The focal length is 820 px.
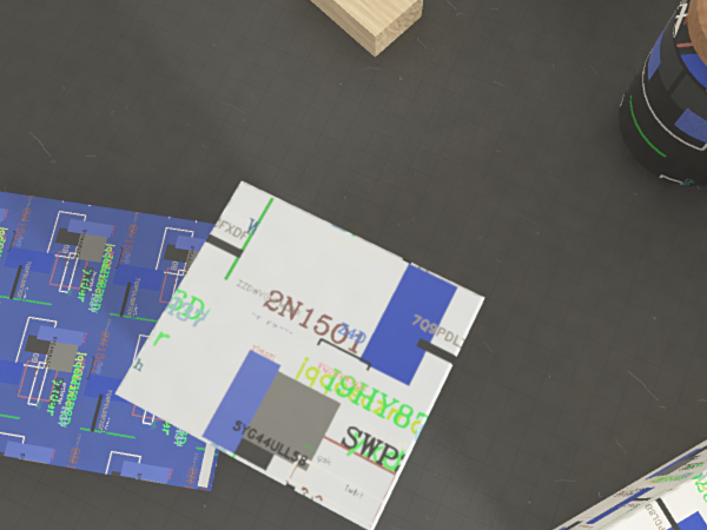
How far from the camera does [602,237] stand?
1.432 ft

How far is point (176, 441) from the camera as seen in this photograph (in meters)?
0.373

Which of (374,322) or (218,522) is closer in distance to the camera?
(374,322)

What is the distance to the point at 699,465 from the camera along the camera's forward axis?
34.2 cm

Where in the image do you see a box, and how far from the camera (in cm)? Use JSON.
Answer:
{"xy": [303, 352], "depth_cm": 21.5}

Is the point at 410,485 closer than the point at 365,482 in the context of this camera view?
No

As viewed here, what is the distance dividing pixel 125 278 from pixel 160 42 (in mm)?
156

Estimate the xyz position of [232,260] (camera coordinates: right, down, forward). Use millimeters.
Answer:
(-33, -1, 223)

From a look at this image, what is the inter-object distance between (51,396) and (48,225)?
84 mm

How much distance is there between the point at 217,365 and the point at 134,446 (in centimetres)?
17.9

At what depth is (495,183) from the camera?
44.6 centimetres

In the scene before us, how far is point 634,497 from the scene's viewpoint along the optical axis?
0.354m

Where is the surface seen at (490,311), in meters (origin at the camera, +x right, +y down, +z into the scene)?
(0.071, 0.024, 0.426)

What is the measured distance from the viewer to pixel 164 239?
401 millimetres

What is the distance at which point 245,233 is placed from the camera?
0.738ft

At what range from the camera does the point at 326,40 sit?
473 millimetres

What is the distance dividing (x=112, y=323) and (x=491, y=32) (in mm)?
267
